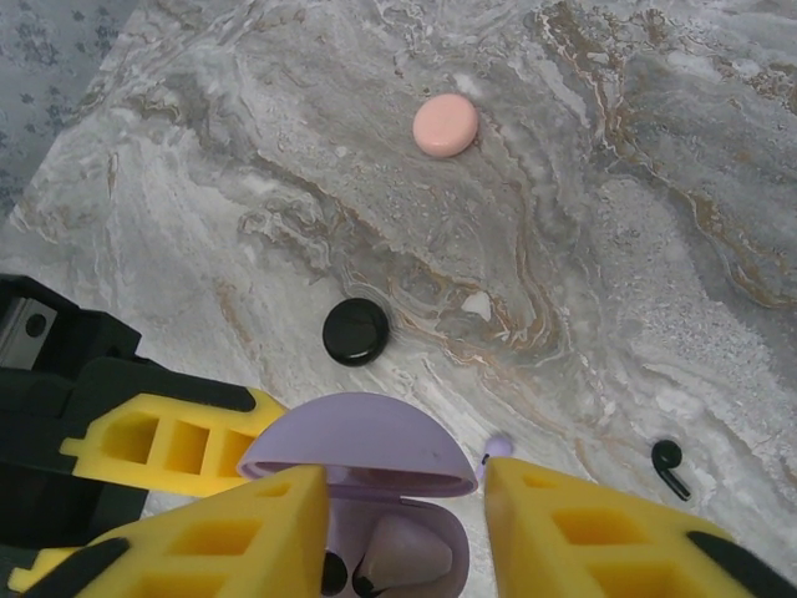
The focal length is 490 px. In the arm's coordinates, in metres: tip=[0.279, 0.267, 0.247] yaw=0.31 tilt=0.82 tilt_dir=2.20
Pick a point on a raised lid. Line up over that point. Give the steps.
Raised lid: pixel (356, 442)
Going straight down, the gripper lands at: (405, 483)
Offset right in the image ≈ -0.006 m
Offset up in the image ≈ 0.007 m
Image right, in the arm's axes = (cos(yaw), sin(yaw)) = (cos(0.31), sin(0.31)) = (0.952, 0.305)
Image up, in the arm's axes = (-sin(yaw), cos(yaw)) = (-0.305, 0.952)
Move = offset right · image right + offset up · image up = -0.006 · (0.952, 0.305) + 0.007 · (-0.305, 0.952) = (-0.008, 0.005) m
Goal = tip + move = (0.279, 0.267) + (-0.008, 0.005) = (0.271, 0.272) m
Distance to move = √((-0.008)² + 0.005²) = 0.009 m
Lined up before moving (within 0.02 m)? 0.009 < 0.02, so yes
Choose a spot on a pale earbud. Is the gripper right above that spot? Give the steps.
Pale earbud: pixel (406, 556)
Going straight down, the gripper lands at: (405, 483)
Offset right in the image ≈ -0.001 m
Offset up in the image ≈ -0.013 m
Image right, in the arm's axes = (cos(yaw), sin(yaw)) = (cos(0.31), sin(0.31)) = (0.952, 0.305)
Image up, in the arm's axes = (-sin(yaw), cos(yaw)) = (-0.305, 0.952)
Move = offset right · image right + offset up · image up = -0.001 · (0.952, 0.305) + (-0.013) · (-0.305, 0.952) = (0.003, -0.013) m
Goal = tip + move = (0.279, 0.267) + (0.003, -0.013) = (0.282, 0.254) m
Distance to move = √(0.003² + (-0.013)²) = 0.013 m
Lined up (within 0.02 m)? 0.013 < 0.02, so yes
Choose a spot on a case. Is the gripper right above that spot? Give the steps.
Case: pixel (437, 574)
Going straight down, the gripper lands at: (405, 483)
Offset right in the image ≈ 0.003 m
Offset up in the image ≈ -0.018 m
Image right, in the arm's axes = (cos(yaw), sin(yaw)) = (cos(0.31), sin(0.31)) = (0.952, 0.305)
Image up, in the arm's axes = (-sin(yaw), cos(yaw)) = (-0.305, 0.952)
Move = offset right · image right + offset up · image up = 0.003 · (0.952, 0.305) + (-0.018) · (-0.305, 0.952) = (0.008, -0.016) m
Goal = tip + move = (0.279, 0.267) + (0.008, -0.016) = (0.287, 0.251) m
Distance to move = √(0.008² + (-0.016)²) = 0.018 m
Lined up (within 0.02 m)? 0.018 < 0.02, so yes
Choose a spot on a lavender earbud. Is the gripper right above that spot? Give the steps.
Lavender earbud: pixel (498, 445)
Going straight down, the gripper lands at: (405, 483)
Offset right in the image ≈ -0.015 m, after correcting for the viewing angle (in raw pixels, the point is right of the landing spot)
Offset up in the image ≈ 0.013 m
Image right, in the arm's axes = (cos(yaw), sin(yaw)) = (cos(0.31), sin(0.31)) = (0.952, 0.305)
Image up, in the arm's axes = (-sin(yaw), cos(yaw)) = (-0.305, 0.952)
Move = offset right · image right + offset up · image up = -0.015 · (0.952, 0.305) + 0.013 · (-0.305, 0.952) = (-0.018, 0.008) m
Goal = tip + move = (0.279, 0.267) + (-0.018, 0.008) = (0.261, 0.275) m
Distance to move = √((-0.018)² + 0.008²) = 0.01970 m
Lined up (within 0.02 m)? 0.01970 < 0.02, so yes
